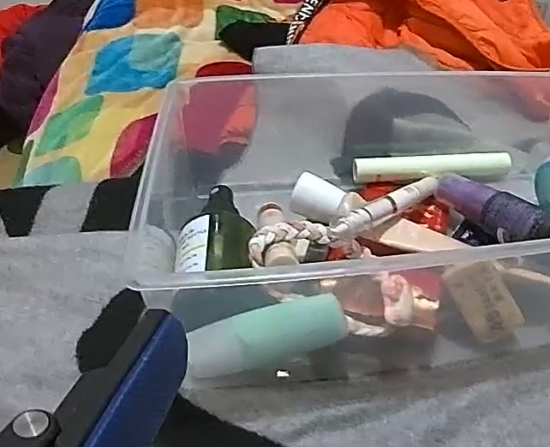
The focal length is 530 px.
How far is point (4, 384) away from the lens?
0.217 metres

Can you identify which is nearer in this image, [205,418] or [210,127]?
[205,418]

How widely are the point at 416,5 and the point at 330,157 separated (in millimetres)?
315

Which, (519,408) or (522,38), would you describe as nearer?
(519,408)

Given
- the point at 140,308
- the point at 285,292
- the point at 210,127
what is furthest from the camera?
the point at 210,127

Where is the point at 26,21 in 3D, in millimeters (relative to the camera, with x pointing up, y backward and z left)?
(393, -950, 535)

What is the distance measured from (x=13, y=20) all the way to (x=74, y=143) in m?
0.689

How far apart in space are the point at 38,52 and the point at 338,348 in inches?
33.46

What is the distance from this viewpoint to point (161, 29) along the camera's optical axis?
722 millimetres

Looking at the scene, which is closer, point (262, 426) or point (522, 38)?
point (262, 426)

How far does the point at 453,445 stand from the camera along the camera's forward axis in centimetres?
19.3

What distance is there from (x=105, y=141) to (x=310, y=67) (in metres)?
0.248

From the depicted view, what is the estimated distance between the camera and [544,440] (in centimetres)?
18.8

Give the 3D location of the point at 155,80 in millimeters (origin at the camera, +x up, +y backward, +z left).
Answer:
(178, -650, 158)

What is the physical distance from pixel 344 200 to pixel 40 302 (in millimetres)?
167

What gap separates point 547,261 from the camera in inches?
7.15

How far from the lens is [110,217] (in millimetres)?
319

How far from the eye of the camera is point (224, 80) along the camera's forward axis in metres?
0.293

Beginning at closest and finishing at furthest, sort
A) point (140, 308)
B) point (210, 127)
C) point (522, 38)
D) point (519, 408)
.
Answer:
point (519, 408), point (140, 308), point (210, 127), point (522, 38)

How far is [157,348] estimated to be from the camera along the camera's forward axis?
0.101 meters

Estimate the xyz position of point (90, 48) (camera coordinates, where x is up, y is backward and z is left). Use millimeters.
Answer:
(244, -707, 278)

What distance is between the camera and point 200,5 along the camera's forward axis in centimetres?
76.2

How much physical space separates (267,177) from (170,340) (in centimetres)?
23.4
